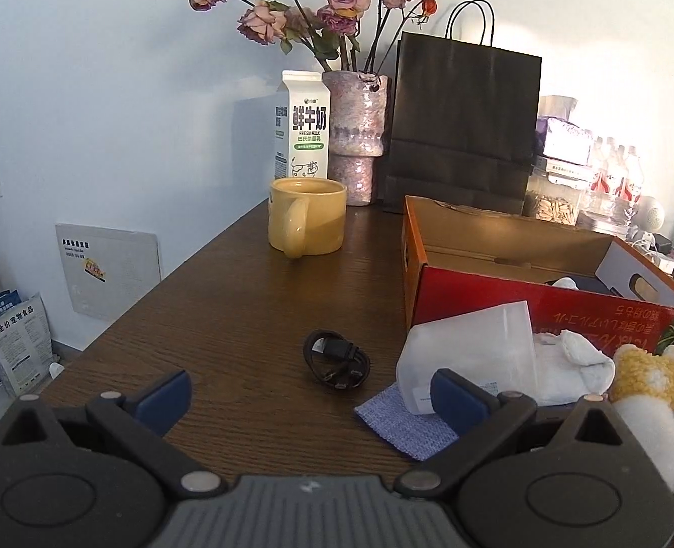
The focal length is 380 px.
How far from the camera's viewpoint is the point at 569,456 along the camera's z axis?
6.0cm

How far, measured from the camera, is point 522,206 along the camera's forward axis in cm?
60.8

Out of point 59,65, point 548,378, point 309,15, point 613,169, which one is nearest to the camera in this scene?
point 548,378

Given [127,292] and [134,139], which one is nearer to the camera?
[134,139]

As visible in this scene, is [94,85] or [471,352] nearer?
[471,352]

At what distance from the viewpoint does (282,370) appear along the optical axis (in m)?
0.259

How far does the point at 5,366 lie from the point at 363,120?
1360 mm

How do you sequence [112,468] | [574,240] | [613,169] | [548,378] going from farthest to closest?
[613,169] → [574,240] → [548,378] → [112,468]

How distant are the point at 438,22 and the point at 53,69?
1.026 m

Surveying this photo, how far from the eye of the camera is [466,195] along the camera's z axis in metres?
0.625

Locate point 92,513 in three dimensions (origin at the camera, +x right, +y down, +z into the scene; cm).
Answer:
(-3.8, 3.8, 4.1)

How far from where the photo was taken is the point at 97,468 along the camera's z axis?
0.052m

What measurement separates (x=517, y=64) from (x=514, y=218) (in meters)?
0.298

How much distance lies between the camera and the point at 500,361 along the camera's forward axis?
184mm

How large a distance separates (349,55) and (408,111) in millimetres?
139

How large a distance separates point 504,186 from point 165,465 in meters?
0.662

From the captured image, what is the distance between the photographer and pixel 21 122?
810 mm

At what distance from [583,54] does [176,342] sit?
0.872 meters

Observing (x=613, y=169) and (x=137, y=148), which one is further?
(x=137, y=148)

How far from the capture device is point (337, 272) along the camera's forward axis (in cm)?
41.2

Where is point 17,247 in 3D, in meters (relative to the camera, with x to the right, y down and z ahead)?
(-1.177, -0.107, 1.016)

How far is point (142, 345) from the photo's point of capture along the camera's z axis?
26.4 centimetres

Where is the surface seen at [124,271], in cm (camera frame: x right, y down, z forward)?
(-60.5, -0.8, 95.4)
